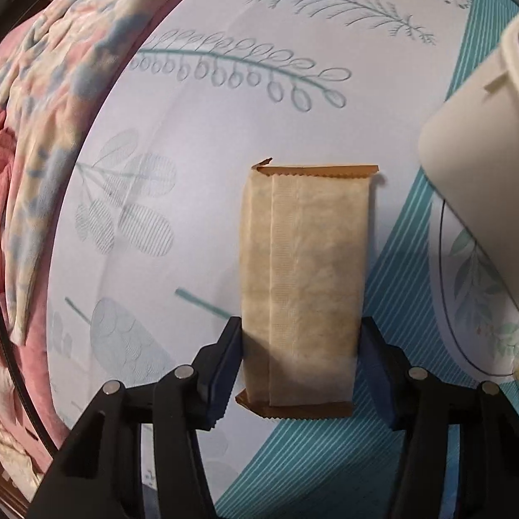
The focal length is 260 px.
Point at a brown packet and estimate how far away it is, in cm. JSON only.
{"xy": [304, 285], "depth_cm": 9.1}
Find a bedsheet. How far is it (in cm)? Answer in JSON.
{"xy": [199, 114], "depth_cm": 9.9}
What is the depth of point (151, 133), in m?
0.10
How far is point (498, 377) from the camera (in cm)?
11.5
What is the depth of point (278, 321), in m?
0.09
